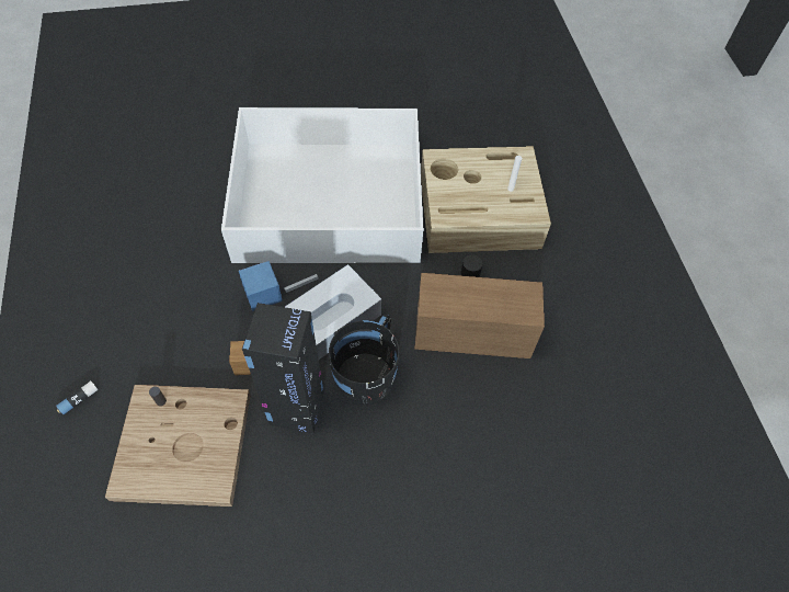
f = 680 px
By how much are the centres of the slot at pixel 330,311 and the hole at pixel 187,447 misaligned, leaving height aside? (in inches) 9.4 in.
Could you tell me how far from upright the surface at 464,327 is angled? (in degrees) 0°.
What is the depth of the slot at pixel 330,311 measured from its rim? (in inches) 0.9 in.
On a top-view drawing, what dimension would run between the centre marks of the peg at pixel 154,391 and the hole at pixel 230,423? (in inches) 3.7 in.
